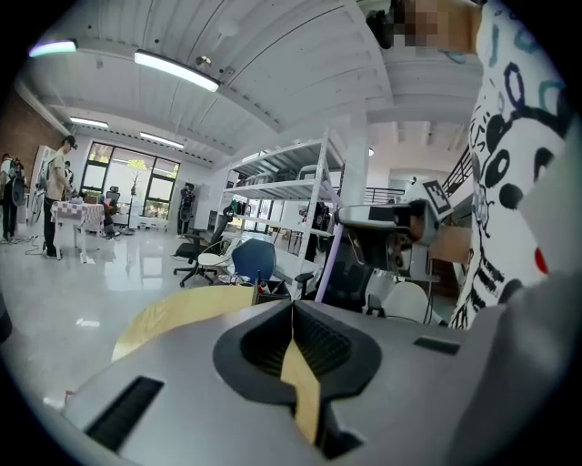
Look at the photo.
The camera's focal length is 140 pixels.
Input: Estimate depth: pixel <181, 216>. (in cm) A rough figure will do. Tell me briefly.
Output: I'd estimate 377 cm.
Input: Quick one: depth of pixel <181, 194>? (in cm) A rough figure will do. Tell me briefly.
Output: About 388 cm.
Input: How far into the scene is pixel <347, 113>, counting from the camera? (in cm) A rough figure will do. Tell me briefly.
Output: Looks like 153 cm.
Input: Let me know the depth of pixel <166, 241>. (in cm) A rough figure will do. Tell me briefly.
Output: It's about 299 cm away.
Input: How far is pixel <366, 223> from where the picture was taken? (in cm) A rough figure will do. Tell me briefly.
Output: Close to 18 cm.
Input: Give the depth of pixel <272, 258> relative to the camera. (in cm) A rough figure will do. Tell me briefly.
Output: 127 cm.
Input: Is the separation between pixel <355, 194> and the camera under 320 cm?
Output: Yes
